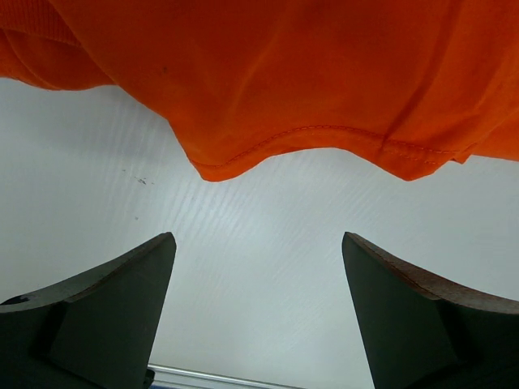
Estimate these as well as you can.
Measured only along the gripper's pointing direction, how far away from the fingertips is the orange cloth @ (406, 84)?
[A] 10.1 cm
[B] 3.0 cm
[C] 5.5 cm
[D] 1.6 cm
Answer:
B
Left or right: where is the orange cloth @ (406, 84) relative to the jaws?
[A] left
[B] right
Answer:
B
